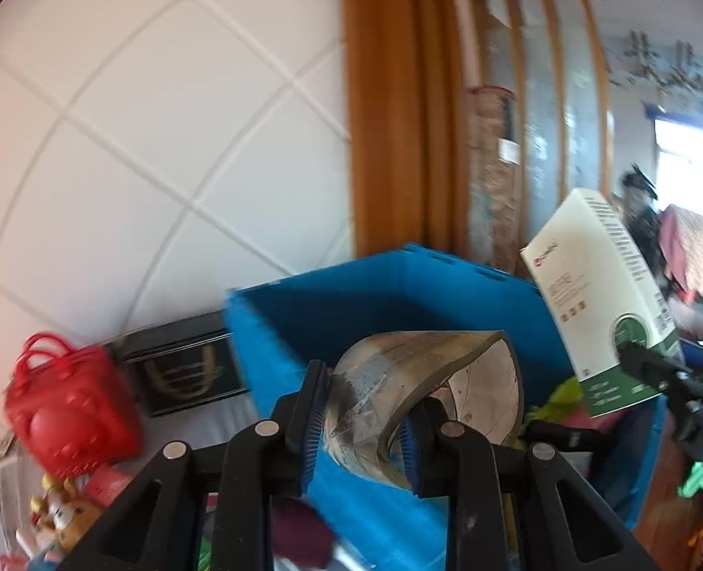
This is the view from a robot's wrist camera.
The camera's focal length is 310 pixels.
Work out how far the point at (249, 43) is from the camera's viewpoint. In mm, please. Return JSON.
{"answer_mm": 562}
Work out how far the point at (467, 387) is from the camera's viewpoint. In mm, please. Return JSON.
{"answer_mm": 137}
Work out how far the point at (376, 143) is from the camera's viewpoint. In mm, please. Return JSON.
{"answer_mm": 764}
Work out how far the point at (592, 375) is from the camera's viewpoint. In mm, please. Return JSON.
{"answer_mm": 138}
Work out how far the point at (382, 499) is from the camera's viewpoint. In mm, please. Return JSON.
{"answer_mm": 166}
